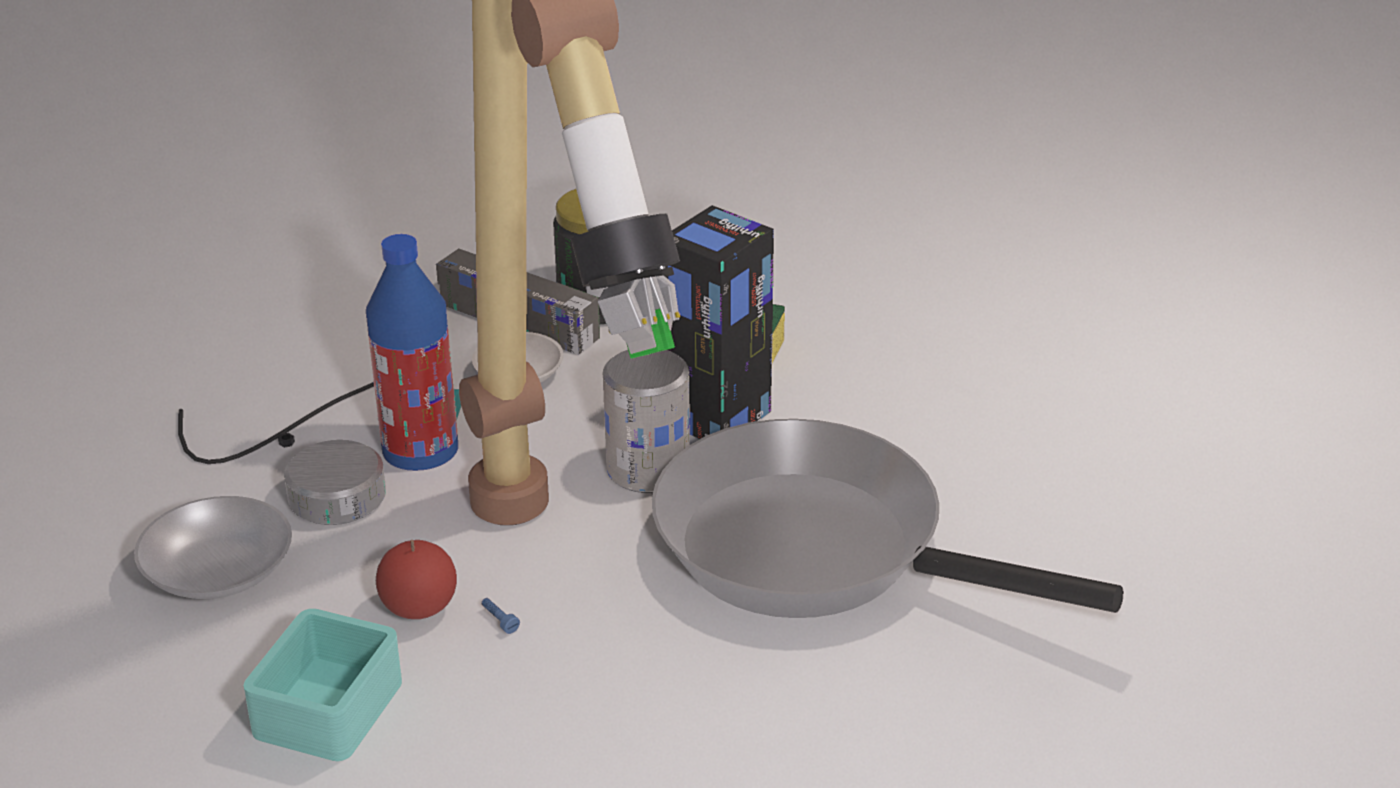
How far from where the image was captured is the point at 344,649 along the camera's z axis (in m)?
1.607

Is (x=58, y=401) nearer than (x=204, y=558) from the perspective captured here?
No

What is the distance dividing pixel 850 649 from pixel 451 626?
321 millimetres

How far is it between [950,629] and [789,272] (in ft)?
1.850

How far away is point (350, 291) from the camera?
2.084 metres

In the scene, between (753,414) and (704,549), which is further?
(753,414)

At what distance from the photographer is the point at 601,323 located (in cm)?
202.5

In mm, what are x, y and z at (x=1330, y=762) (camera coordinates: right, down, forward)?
(467, 273, 1526)

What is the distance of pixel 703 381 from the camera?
5.997ft

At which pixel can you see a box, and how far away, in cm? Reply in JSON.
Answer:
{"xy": [724, 318], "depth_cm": 178.0}

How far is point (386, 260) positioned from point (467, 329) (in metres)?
0.294

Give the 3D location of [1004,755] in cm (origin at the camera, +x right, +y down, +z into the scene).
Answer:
(22.7, 26.9, 153.5)

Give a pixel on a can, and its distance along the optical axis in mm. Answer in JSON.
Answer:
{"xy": [335, 482], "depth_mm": 1761}

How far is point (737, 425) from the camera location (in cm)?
180.9

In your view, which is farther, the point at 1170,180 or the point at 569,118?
the point at 1170,180

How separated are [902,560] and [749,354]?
0.245m

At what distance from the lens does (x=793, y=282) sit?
82.35 inches

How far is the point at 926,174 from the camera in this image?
2278 mm

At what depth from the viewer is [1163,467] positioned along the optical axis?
182.9 centimetres
